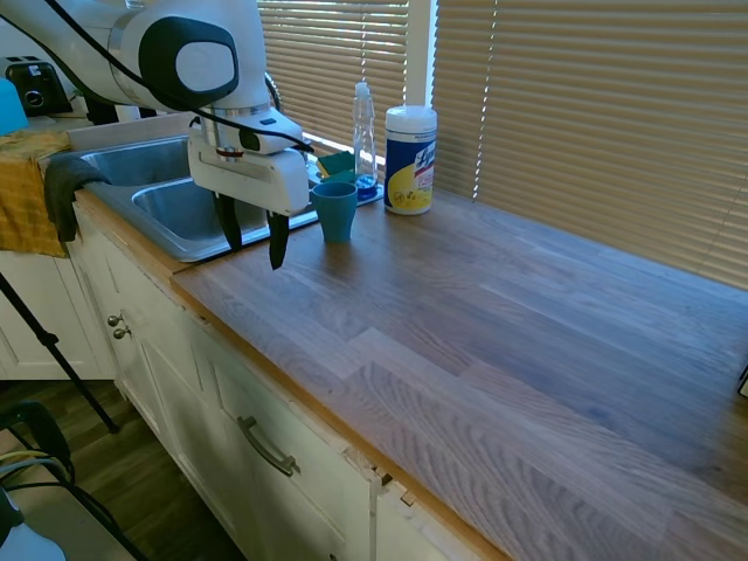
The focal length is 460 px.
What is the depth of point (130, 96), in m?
0.468
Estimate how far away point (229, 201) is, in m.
0.657
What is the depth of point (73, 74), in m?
0.484
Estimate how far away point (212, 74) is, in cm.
46.3
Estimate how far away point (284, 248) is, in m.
0.646
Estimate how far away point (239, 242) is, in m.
0.696
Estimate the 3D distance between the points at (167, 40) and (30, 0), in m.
0.128
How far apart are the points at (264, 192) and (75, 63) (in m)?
0.228
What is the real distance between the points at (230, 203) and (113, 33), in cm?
26.0
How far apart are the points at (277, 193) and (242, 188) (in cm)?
6.6
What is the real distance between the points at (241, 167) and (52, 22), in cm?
22.7
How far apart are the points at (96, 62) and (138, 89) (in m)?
0.055
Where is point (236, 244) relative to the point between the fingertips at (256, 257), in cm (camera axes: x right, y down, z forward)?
-3.3, -2.0, 1.3
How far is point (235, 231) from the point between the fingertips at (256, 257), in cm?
5.0
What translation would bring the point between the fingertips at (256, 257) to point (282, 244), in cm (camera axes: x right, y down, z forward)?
4.6, -1.6, -4.3
